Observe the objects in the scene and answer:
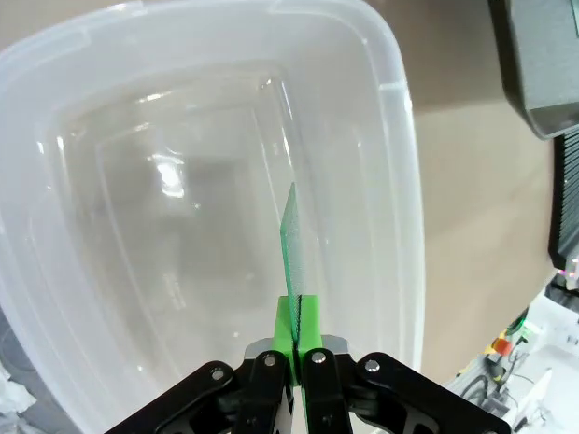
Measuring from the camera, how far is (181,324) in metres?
0.240

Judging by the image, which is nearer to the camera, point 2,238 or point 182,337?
point 2,238

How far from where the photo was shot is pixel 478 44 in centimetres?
32.1

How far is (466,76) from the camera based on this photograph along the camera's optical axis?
12.57 inches

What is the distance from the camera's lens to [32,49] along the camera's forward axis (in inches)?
3.42

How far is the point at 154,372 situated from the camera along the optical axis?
23.8cm

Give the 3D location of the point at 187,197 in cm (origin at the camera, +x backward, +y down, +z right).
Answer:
(-22.3, -1.3, -7.0)

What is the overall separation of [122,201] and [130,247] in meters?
0.033

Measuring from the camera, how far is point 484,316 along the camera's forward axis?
0.452 metres

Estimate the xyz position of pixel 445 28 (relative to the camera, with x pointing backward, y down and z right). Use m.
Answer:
(-0.293, -0.201, 0.165)

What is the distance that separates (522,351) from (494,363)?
148mm

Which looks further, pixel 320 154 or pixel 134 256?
pixel 320 154

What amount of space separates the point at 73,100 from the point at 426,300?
15.47 inches

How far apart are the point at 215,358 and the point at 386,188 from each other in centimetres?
19.2

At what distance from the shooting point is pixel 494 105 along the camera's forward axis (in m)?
0.352

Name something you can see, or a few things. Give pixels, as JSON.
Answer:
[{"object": "held PCB", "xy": [292, 245]}]

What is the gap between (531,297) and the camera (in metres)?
0.537

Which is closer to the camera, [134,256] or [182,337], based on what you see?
[134,256]
